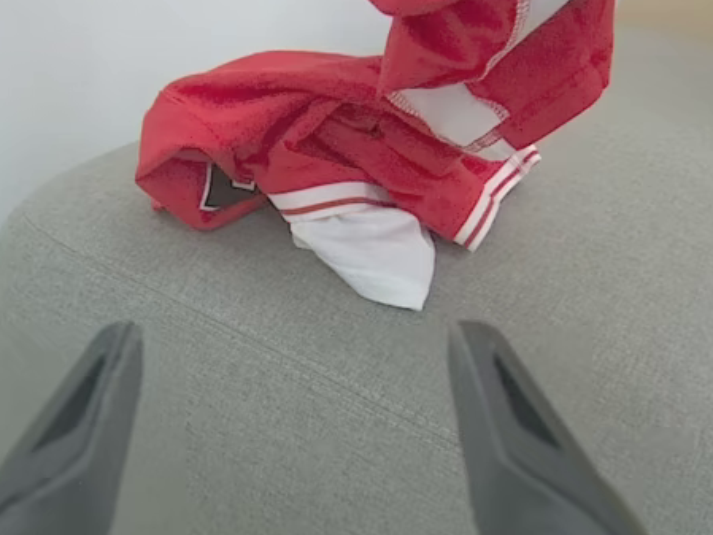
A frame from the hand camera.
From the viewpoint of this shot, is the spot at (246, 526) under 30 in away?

Yes.

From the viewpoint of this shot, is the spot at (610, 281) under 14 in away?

No.

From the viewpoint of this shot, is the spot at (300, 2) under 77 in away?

Yes.

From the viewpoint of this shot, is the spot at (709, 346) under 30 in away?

Yes.

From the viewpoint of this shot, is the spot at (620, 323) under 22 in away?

Yes.

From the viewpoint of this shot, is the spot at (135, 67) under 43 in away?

Yes.

